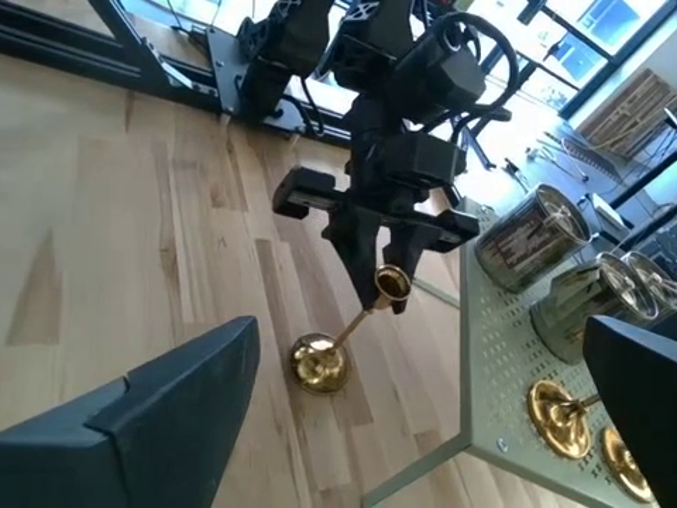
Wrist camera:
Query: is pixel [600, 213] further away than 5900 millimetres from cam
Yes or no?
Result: No
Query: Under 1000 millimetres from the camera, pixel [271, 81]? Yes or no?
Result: Yes
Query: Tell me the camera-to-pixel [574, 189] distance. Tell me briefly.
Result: Pixel [574, 189] lies at roughly 3915 millimetres from the camera.
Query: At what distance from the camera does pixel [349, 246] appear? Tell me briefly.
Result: The z-distance from the camera to pixel [349, 246] is 379 millimetres.
